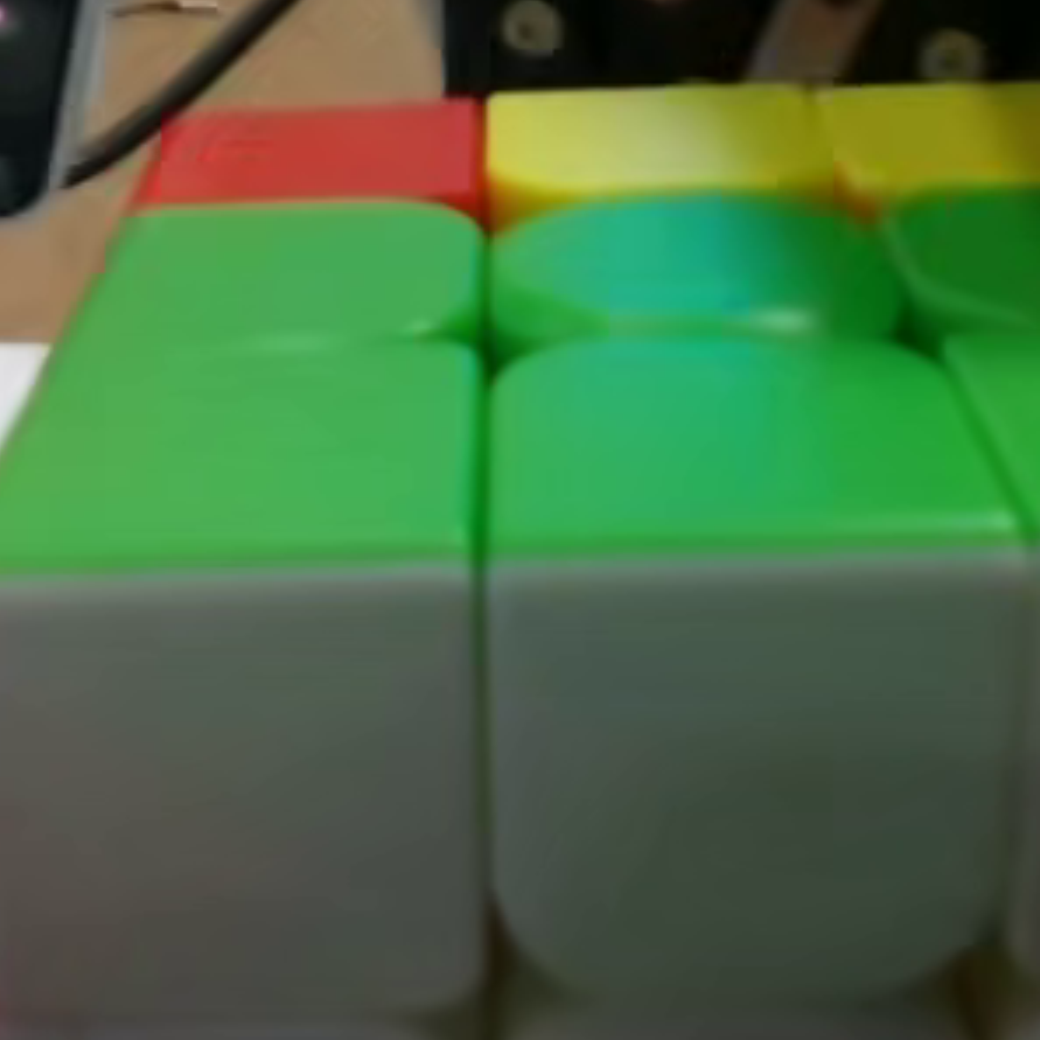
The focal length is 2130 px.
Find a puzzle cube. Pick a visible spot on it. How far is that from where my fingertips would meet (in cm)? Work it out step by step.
Where the fingertips would meet: pixel (685, 718), depth ≈ 12.0 cm
Puzzle cube: pixel (705, 260), depth ≈ 9.6 cm
Forward = object depth - fingertip depth = 9.6 - 12.0 = -2.4 cm
Right of the fingertips ≈ 0.0 cm
Down from the fingertips ≈ -2.6 cm
Distance = √(forward² + right² + down²) = √((-2.4)² + 0.0² + (-2.6)²) = 3.5 cm
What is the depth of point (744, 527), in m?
0.073
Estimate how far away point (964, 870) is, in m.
0.076
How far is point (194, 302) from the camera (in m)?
0.092
